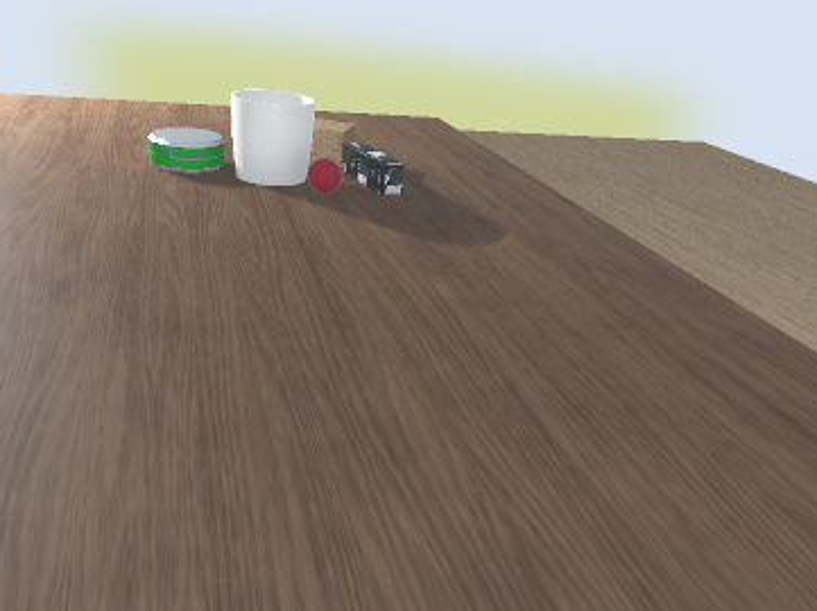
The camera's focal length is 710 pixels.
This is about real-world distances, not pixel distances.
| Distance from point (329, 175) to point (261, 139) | 8.4 cm |
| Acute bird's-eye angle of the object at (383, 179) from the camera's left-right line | 61° |
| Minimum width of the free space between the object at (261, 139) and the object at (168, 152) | 1.7 cm |
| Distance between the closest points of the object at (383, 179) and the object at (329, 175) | 4.1 cm |
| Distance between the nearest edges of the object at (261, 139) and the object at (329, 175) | 1.8 cm |
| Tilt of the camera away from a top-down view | 65° |
